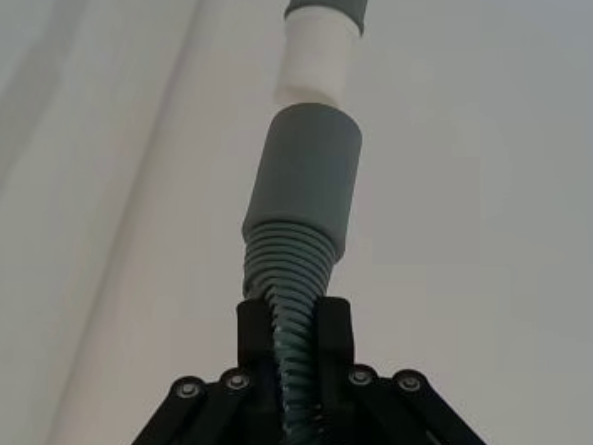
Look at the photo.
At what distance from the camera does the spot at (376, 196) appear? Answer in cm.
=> 47.7 cm
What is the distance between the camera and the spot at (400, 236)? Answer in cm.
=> 47.4 cm
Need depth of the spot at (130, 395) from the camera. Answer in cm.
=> 47.7 cm
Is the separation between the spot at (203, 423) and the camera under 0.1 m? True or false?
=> false
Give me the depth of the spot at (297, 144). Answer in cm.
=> 17.0 cm
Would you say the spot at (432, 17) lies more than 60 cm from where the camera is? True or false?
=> false
